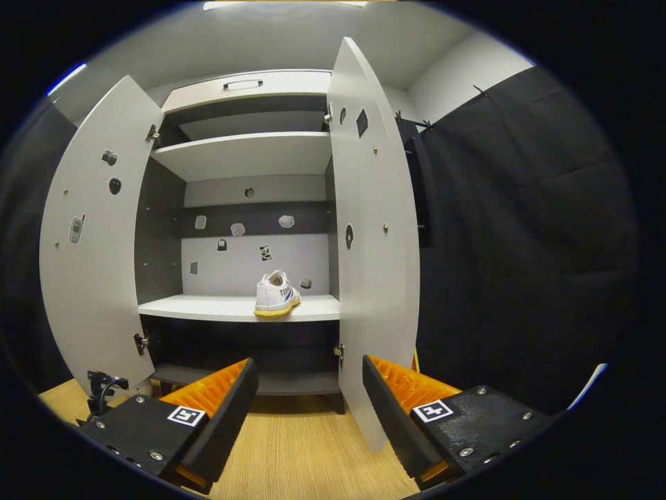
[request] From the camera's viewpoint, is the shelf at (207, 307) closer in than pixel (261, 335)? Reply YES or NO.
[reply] YES
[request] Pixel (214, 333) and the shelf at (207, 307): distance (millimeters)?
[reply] about 260 millimeters
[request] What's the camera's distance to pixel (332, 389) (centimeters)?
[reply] about 39.2 centimeters
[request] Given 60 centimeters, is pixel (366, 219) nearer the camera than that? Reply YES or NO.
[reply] YES
